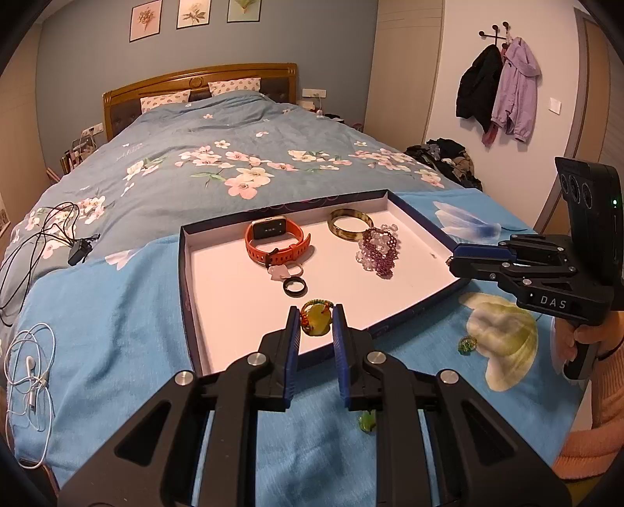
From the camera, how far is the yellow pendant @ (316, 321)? I'd estimate 115mm.
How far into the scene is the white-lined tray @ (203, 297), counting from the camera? Close to 210mm.
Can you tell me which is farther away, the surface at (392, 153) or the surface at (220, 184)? I think the surface at (392, 153).
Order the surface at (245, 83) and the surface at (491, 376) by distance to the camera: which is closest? The surface at (491, 376) is in front.
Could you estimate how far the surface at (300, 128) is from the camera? 1141mm or so.
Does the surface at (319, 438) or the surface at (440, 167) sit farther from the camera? The surface at (440, 167) is more distant.
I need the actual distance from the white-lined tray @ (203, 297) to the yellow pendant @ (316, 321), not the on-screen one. My estimate is 144mm.
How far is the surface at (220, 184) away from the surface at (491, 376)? The distance is about 562mm.
